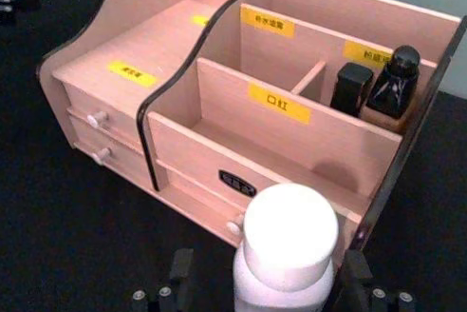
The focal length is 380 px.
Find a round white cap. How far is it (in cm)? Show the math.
Pixel: (290, 226)
Opposite edges: (290, 184), (290, 290)
Apparent span = 290 - 184 = 106 px
Physical span ≈ 4.0 cm
Distance = focal length · physical span / apparent span = 380 · 4.0 / 106 = 14.3 cm
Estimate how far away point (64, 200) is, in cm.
31.7
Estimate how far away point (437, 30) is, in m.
0.281
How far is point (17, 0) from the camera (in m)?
0.327
